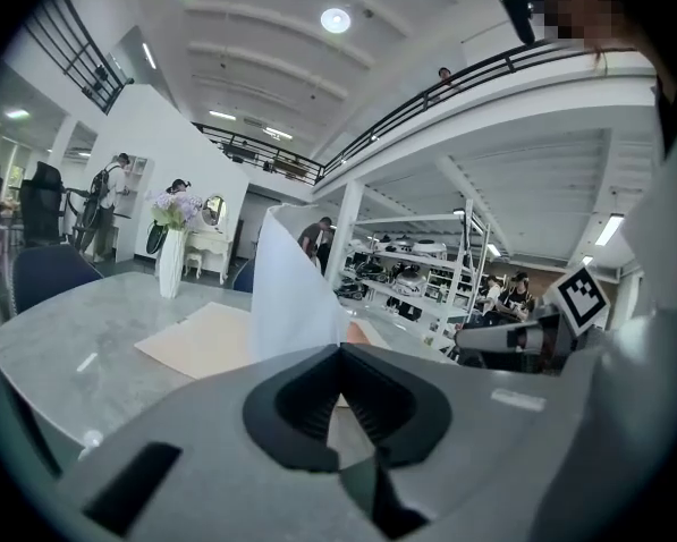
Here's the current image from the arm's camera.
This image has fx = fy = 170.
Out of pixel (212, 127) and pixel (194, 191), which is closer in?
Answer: Pixel (194, 191).
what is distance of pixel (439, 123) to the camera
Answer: About 135 cm.
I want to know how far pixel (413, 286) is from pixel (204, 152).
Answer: About 417 cm.
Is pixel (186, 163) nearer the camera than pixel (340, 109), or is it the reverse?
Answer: Pixel (186, 163).
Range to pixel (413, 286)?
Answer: About 180 cm.
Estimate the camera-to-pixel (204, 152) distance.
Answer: About 232 cm.
